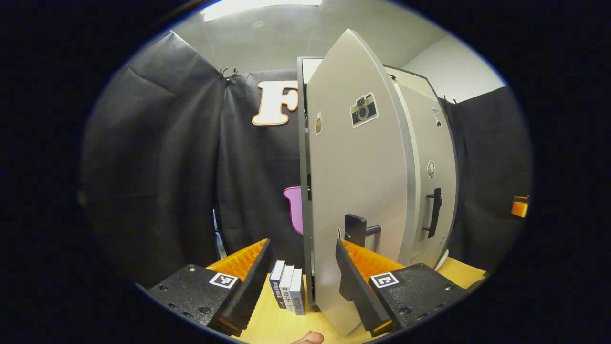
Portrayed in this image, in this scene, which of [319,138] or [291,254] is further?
[291,254]

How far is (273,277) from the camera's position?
15.99 inches

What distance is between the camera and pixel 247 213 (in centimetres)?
67.6

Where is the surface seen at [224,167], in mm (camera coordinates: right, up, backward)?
(-374, 33, -638)

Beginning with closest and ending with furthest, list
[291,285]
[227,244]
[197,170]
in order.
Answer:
[291,285]
[197,170]
[227,244]

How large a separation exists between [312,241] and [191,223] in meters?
0.445

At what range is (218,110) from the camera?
619 millimetres

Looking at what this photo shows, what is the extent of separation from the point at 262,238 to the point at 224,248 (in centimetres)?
22.8

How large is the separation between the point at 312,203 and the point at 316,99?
0.271m

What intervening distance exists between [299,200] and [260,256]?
1.930 feet

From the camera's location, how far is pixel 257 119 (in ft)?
2.195

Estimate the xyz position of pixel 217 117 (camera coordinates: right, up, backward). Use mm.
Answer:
(-424, 314, -608)

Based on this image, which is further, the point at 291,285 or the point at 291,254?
the point at 291,254

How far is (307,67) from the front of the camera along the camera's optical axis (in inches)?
14.43

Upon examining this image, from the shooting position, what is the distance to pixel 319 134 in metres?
0.300

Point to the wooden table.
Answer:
(277, 325)

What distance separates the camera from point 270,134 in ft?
2.253

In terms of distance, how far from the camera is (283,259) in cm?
70.0
